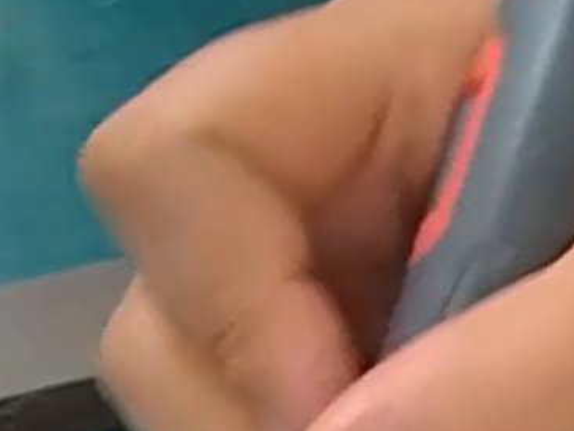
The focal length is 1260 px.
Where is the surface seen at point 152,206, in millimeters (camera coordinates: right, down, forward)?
(-15, -1, 141)

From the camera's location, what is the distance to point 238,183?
0.140m

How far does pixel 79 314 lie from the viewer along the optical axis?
268 millimetres

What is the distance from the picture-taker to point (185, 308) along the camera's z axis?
0.144m

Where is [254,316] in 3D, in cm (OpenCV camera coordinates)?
(-0.3, 1.1, 13.9)

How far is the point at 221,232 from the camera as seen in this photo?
139 millimetres

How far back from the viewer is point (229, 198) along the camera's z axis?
0.139 metres

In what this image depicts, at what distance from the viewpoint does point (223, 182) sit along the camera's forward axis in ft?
0.457

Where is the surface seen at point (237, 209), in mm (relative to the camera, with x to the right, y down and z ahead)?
(-5, -1, 140)

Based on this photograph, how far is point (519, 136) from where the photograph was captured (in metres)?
0.145

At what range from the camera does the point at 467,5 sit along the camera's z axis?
157 mm

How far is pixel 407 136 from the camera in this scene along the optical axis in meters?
0.151
